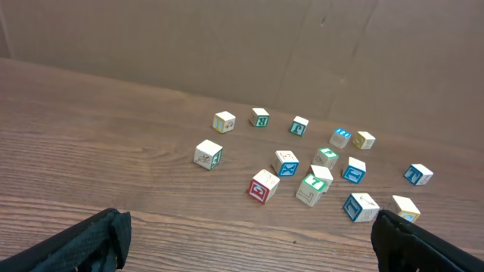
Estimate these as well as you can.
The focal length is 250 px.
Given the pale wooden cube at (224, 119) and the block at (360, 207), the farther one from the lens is the pale wooden cube.
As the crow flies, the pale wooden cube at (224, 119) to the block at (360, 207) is 26.4 cm.
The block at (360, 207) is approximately 4.1 cm in width.
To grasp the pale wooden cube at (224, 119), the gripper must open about 4.0 cm.
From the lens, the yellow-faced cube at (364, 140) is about 54.0 cm away.
